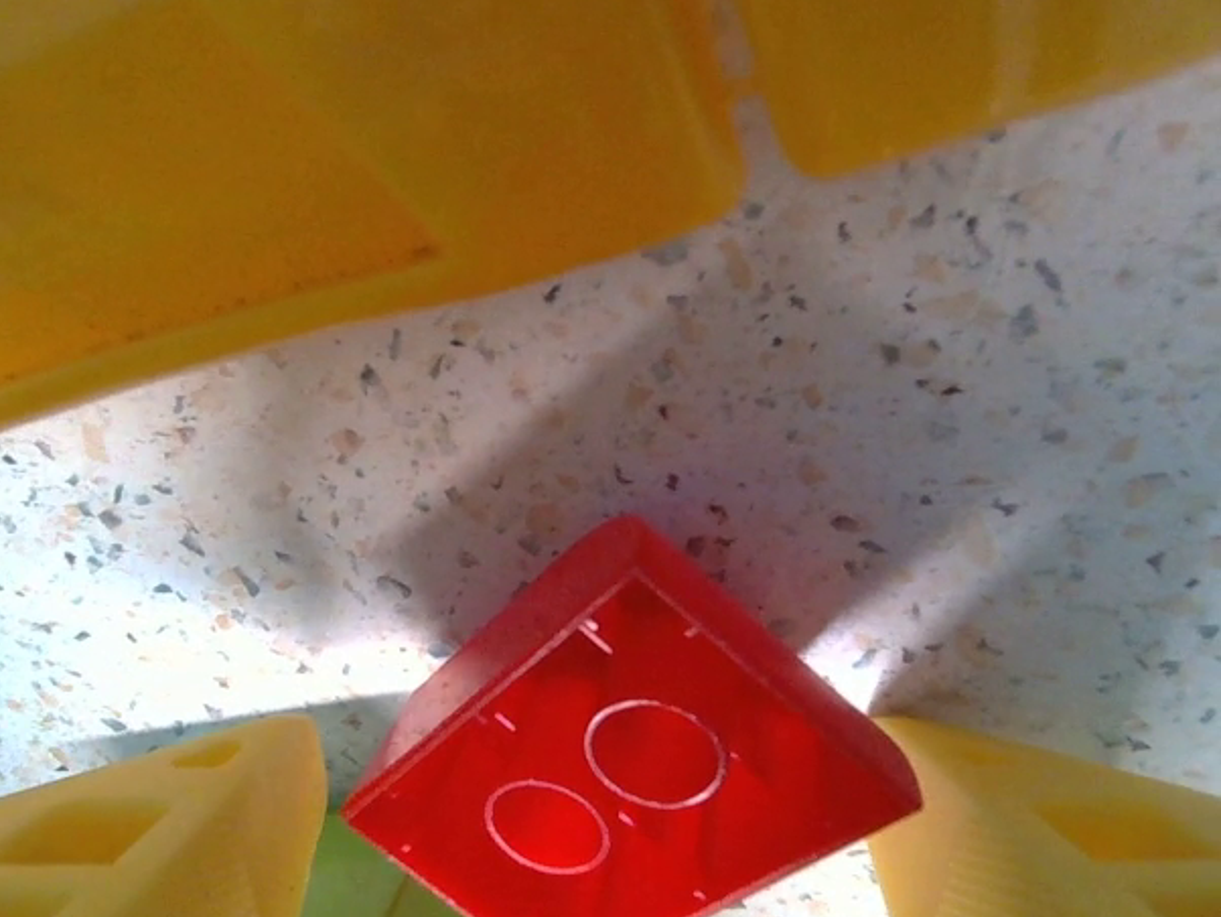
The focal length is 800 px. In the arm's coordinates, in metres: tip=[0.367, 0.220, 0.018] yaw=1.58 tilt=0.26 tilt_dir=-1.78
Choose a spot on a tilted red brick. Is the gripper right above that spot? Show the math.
Tilted red brick: pixel (625, 767)
Going straight down, the gripper lands at: (590, 755)
Error right in the picture ≈ 0.007 m
Error up in the picture ≈ 0.014 m
Picture right, in the arm's axes = (cos(yaw), sin(yaw)) = (cos(1.58), sin(1.58)) = (-0.009, 1.000)
Picture up, in the arm's axes = (-sin(yaw), cos(yaw)) = (-1.000, -0.009)
Move = error right × picture right + error up × picture up = 0.007 × (-0.009, 1.000) + 0.014 × (-1.000, -0.009) = (-0.014, 0.007) m
New position = tip + move = (0.367, 0.220) + (-0.014, 0.007) = (0.353, 0.227) m
Distance to move = √((-0.014)² + 0.007²) = 0.016 m
Lined up (within 0.02 m)? 0.016 < 0.02, so yes
